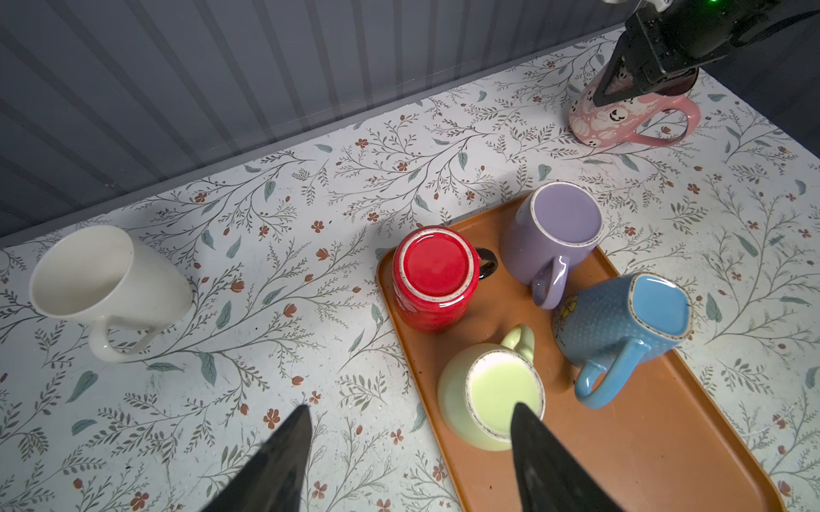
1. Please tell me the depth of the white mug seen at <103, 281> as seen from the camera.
approx. 299 mm
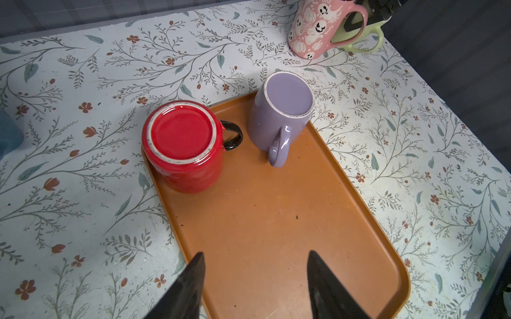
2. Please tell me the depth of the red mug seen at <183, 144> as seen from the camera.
approx. 187 mm
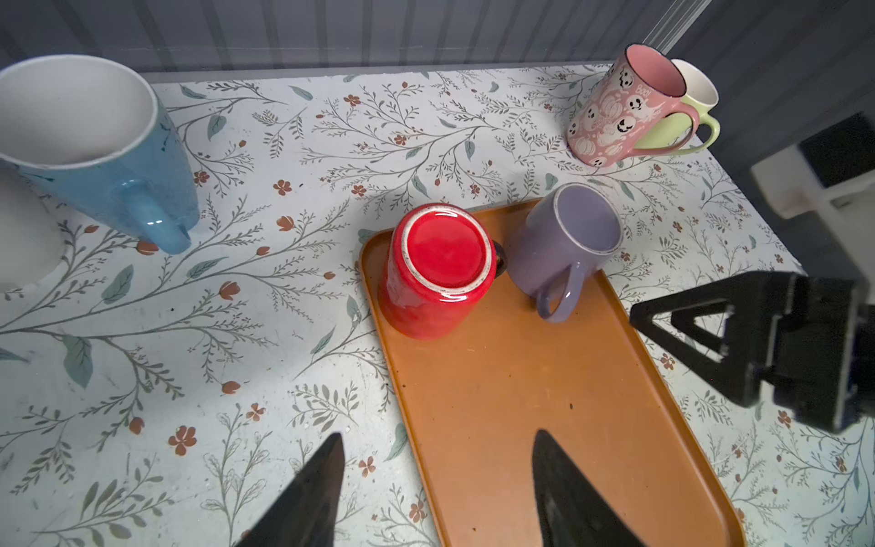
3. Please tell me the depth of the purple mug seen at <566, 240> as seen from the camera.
approx. 264 mm
